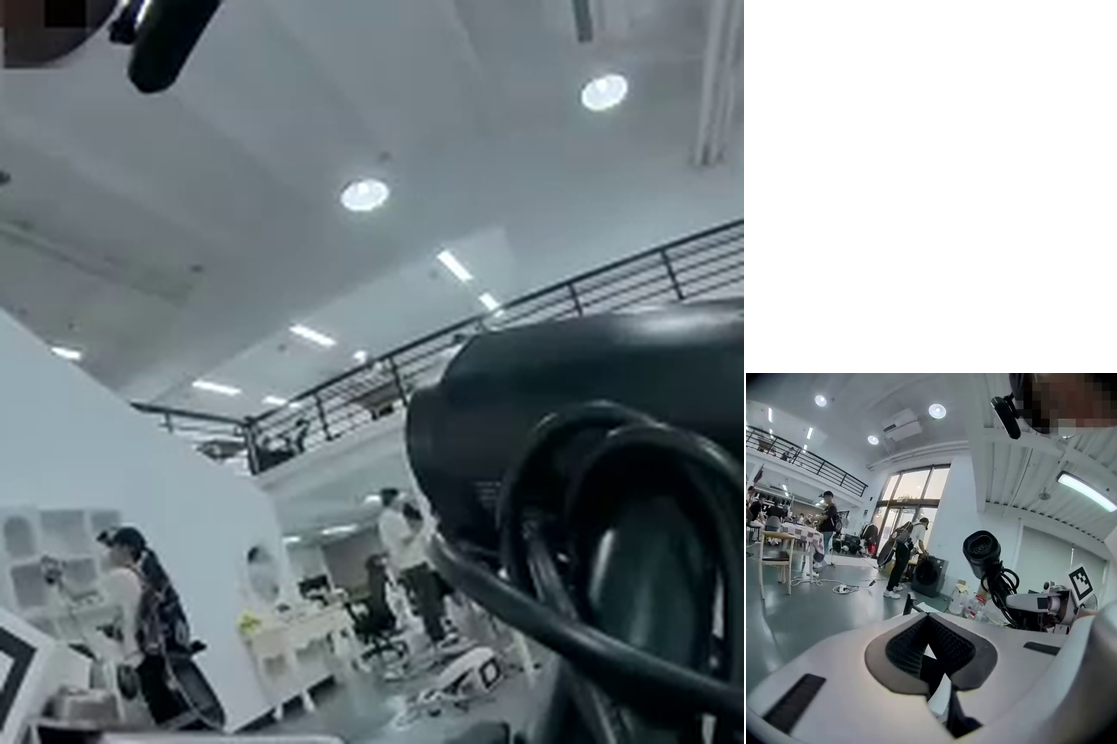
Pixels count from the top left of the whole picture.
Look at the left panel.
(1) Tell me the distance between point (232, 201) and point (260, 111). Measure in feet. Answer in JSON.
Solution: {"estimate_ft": 4.3}
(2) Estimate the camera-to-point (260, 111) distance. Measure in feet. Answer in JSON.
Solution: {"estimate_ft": 18.7}
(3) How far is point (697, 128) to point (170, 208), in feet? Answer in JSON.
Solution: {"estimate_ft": 21.0}
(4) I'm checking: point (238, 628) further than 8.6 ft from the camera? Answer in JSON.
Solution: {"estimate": true}
